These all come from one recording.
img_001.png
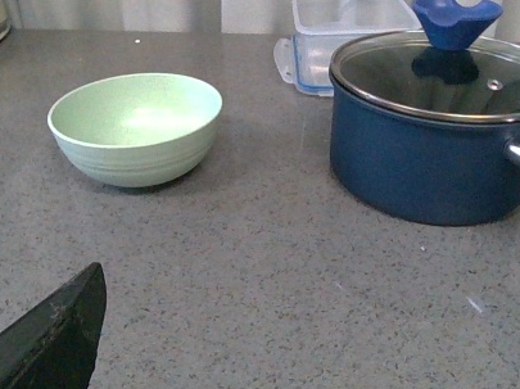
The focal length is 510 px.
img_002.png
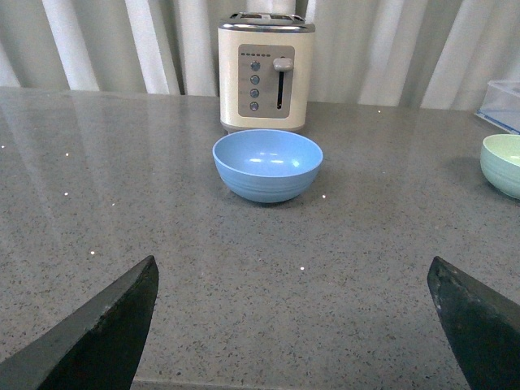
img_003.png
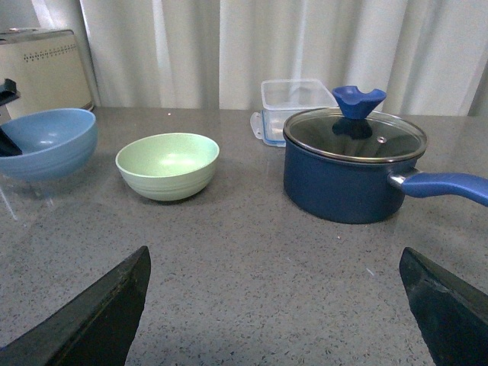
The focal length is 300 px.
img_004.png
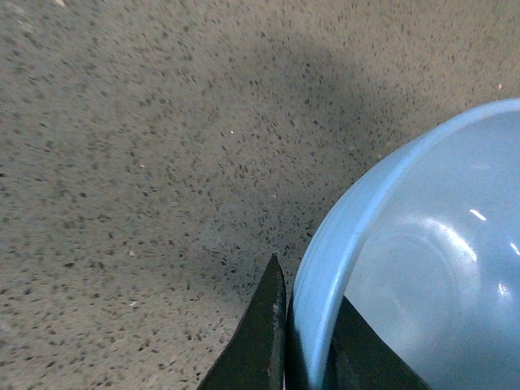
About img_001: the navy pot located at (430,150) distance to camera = 326 mm.
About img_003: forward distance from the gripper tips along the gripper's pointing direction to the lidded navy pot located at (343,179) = 210 mm.
